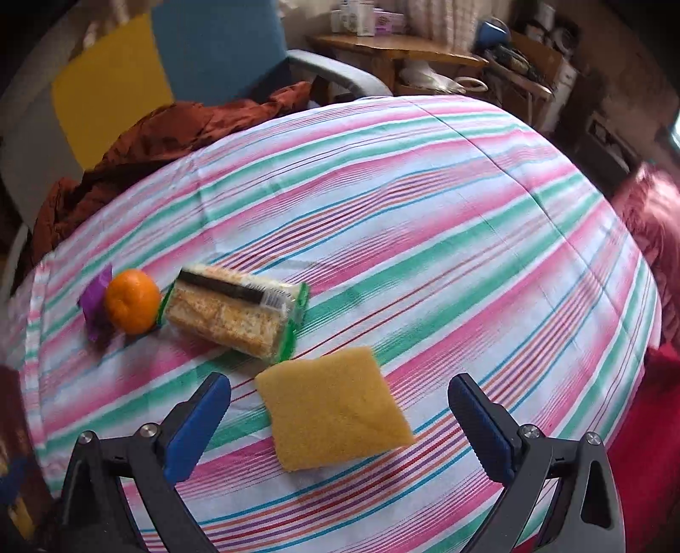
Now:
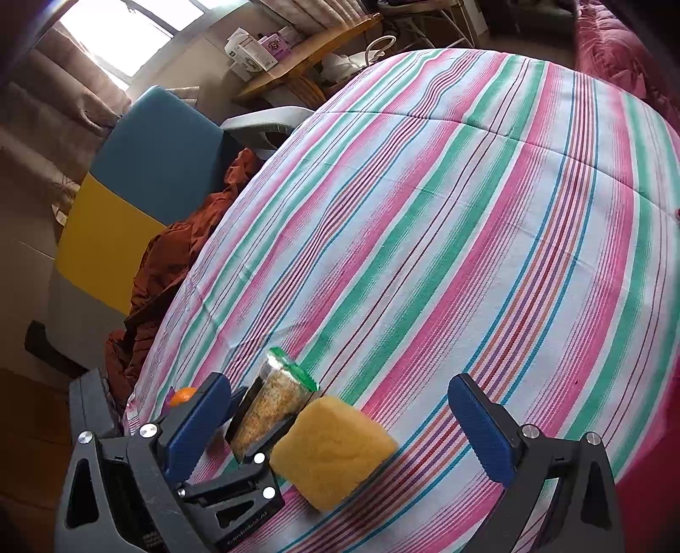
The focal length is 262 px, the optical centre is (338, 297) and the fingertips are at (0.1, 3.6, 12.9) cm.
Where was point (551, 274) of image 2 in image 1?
[556, 339]
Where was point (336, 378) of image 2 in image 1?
[356, 339]
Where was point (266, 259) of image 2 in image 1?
[306, 185]
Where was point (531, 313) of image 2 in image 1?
[537, 359]
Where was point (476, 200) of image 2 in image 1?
[522, 256]
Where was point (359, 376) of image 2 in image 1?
[383, 348]
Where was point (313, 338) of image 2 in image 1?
[339, 287]
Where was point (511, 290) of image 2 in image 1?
[529, 335]
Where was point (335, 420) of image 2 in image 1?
[372, 377]
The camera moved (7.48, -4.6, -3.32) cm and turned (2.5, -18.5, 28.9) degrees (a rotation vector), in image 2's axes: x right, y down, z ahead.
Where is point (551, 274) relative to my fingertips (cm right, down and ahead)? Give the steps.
Match in image 1: (556, 339)
Lens distortion: too large to triangulate
Depth by eye ≈ 12.5 cm
Right of the camera ≈ 13.6 cm
Down from the camera ≈ -1.5 cm
Offset = (right, down, depth) - fingertips = (13.6, -1.5, 12.5) - (0.1, 3.6, 12.9) = (13.5, -5.1, -0.4) cm
Is that point where the fingertips would close? no
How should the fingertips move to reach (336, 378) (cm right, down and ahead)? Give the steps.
Match in image 1: (356, 339)
Lens distortion: small
Without the rotation = (356, 339) rotated by (-2.5, 18.5, -28.9) degrees = (467, 317)
Disparity in x = 467 - 336 = 131 px
Pixels from centre = 467 - 338 = 129 px
Depth = (focal length · move right - pixels from centre · move ahead) / disparity = (262 · 7.48 - 129 · (-3.32)) / 131 = (1959.76 - (-428.28)) / 131 = 2388.04 / 131 = 18.2 cm
Right of the camera ≈ -0.1 cm
Down from the camera ≈ 5.8 cm
Offset = (right, down, depth) - fingertips = (-0.1, 5.8, 18.2) - (0.1, 3.6, 12.9) = (-0.2, 2.2, 5.3) cm
Is that point where the fingertips would close? no
